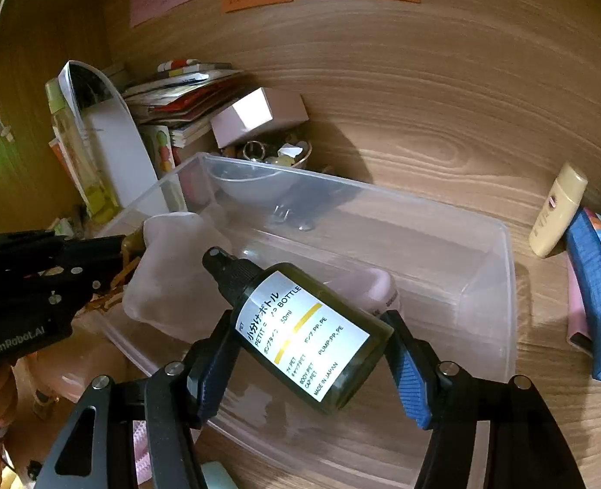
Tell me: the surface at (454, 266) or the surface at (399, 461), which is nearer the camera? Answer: The surface at (399, 461)
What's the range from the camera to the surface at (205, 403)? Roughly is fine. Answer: 0.07 metres
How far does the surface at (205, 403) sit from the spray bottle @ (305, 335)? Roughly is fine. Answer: 0.04 metres
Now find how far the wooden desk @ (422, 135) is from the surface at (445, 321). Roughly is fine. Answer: 0.18 metres
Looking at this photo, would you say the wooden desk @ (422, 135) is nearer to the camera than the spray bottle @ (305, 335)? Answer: No
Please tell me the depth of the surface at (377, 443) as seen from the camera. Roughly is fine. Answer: 0.12 metres
